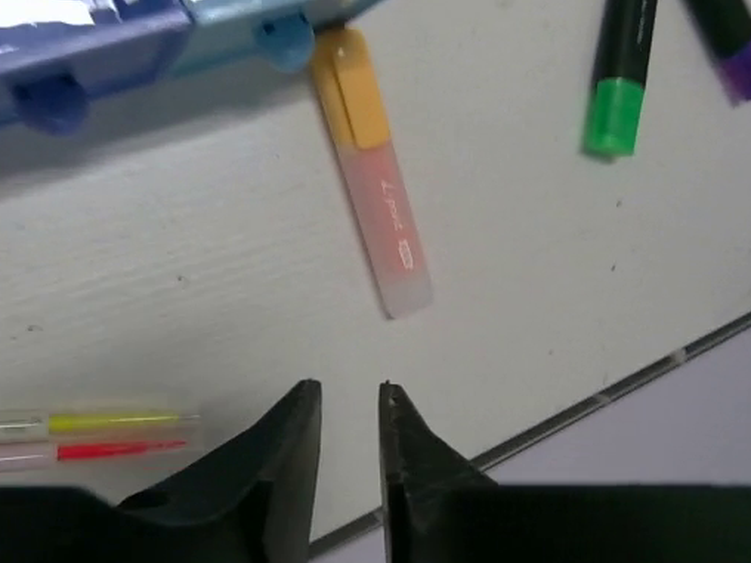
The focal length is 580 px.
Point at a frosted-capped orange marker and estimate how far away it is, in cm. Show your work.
Location: (342, 67)
Edges: (331, 32), (411, 312)
Size in pixels = √((411 − 331)² + (312 − 32)²) = 291 px
Physical size ≈ 11.9 cm
Distance = focal length × physical size ÷ size in pixels = 580 × 11.9 ÷ 291 = 23.7 cm
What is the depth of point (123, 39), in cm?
13.4
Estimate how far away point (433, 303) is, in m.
0.274
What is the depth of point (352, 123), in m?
0.224
